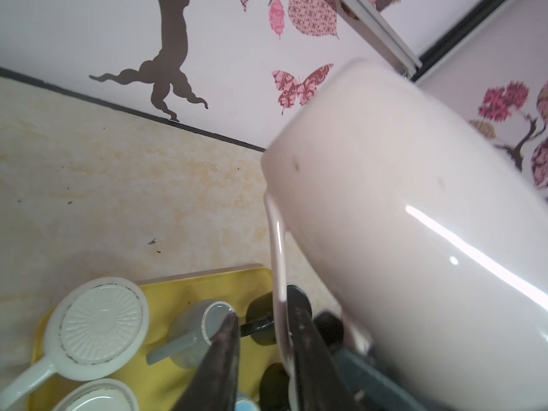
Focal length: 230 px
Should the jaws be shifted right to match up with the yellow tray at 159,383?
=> no
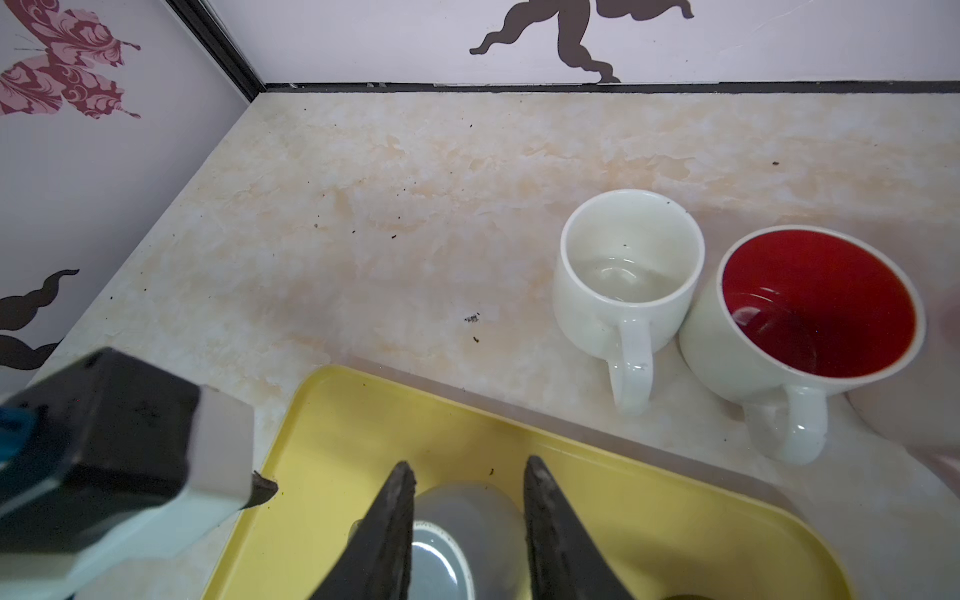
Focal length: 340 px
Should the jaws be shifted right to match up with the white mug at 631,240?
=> yes
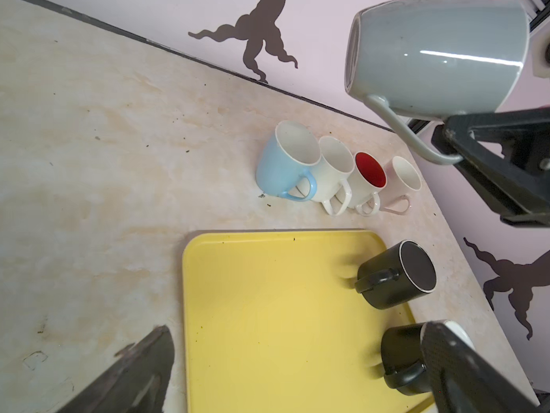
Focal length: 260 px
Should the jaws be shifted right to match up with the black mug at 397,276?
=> yes
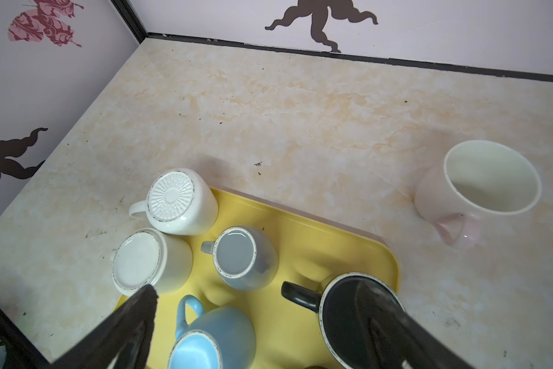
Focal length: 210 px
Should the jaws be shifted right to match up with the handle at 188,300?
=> no
